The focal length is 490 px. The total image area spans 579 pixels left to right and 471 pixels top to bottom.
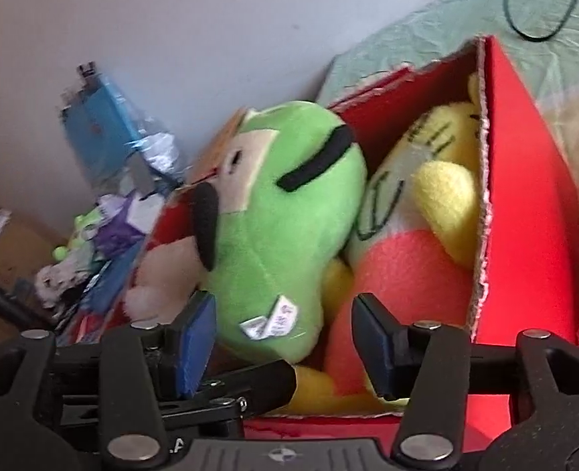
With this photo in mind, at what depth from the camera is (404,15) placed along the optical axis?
64.0 centimetres

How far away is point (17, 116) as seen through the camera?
1.17m

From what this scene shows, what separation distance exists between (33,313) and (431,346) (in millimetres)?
1086

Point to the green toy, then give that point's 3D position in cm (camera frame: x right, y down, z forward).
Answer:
(282, 214), at (-0.3, -0.9, 21.0)

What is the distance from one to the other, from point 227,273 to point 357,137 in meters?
0.14

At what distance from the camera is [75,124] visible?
1024mm

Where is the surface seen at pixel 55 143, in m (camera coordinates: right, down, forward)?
(-0.620, -0.231, 1.204)

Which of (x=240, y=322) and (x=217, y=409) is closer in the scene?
(x=217, y=409)

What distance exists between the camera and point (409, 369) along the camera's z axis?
0.10 metres

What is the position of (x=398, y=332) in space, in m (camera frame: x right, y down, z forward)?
(0.023, 0.021, 0.103)

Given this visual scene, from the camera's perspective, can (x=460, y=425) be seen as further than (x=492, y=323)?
No

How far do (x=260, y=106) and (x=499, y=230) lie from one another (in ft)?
2.50

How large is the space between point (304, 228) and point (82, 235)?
0.96 meters

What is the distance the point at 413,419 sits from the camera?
0.07m

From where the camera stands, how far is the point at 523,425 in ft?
0.20

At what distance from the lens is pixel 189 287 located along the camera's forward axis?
12.71 inches

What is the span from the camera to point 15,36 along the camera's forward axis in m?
0.91
